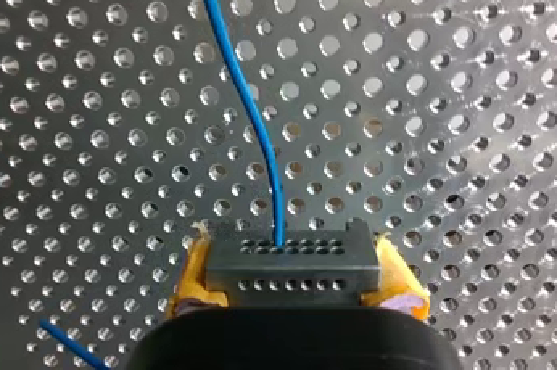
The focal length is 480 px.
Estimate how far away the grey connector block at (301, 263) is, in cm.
11.3
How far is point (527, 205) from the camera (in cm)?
24.4
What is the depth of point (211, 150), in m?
0.249
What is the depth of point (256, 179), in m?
0.252
